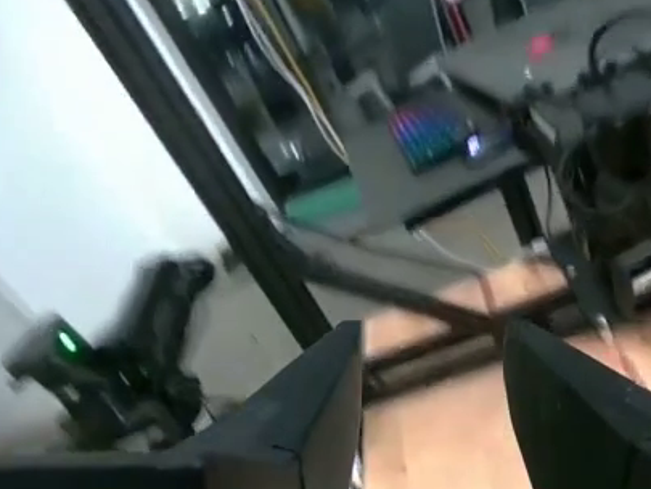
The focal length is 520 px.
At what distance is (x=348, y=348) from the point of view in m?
0.089

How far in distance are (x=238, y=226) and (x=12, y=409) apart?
3.381m

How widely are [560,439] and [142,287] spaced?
2.642 ft

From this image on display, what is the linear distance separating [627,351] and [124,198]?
299.1 cm

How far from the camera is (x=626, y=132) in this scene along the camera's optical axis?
0.395 m

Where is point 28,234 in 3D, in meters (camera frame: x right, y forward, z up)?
(-1.621, 3.050, 0.056)

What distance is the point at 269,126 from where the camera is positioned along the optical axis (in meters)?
3.844

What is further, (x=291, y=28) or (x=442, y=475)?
(x=291, y=28)

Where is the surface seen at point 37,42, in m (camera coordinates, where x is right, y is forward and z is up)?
(-1.429, 2.779, 1.011)

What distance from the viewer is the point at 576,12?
118.6 cm

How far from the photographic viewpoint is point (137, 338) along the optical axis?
0.701 metres

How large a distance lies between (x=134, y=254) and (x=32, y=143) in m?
0.780

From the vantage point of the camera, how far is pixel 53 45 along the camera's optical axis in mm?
2792

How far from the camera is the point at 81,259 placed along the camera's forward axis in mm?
3160

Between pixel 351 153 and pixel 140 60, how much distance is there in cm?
90.3

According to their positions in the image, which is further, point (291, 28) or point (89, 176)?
point (291, 28)

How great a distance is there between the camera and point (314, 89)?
3.632 m

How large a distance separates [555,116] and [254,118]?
3.437m

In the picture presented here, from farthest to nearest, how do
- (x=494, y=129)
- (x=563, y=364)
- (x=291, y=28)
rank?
(x=291, y=28), (x=494, y=129), (x=563, y=364)

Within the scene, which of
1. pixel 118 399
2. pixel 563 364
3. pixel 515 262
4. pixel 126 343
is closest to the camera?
pixel 563 364

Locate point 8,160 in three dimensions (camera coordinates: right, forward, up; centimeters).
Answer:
(-164.7, 292.2, 44.2)

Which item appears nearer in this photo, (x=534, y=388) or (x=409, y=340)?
(x=534, y=388)

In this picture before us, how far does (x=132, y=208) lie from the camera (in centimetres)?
313.7
